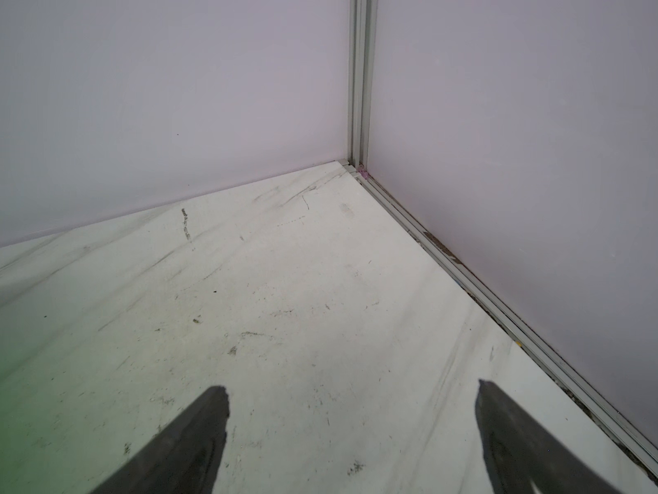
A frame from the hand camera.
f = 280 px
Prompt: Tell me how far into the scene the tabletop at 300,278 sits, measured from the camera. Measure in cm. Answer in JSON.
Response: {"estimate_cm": 34.0}

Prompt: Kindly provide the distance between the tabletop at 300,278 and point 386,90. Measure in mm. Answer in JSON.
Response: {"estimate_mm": 327}

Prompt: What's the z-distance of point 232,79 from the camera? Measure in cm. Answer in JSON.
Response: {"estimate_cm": 41.2}

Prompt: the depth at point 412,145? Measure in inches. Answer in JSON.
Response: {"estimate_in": 17.1}

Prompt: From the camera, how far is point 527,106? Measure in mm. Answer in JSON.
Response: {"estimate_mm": 262}

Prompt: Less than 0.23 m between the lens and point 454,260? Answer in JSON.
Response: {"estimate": false}

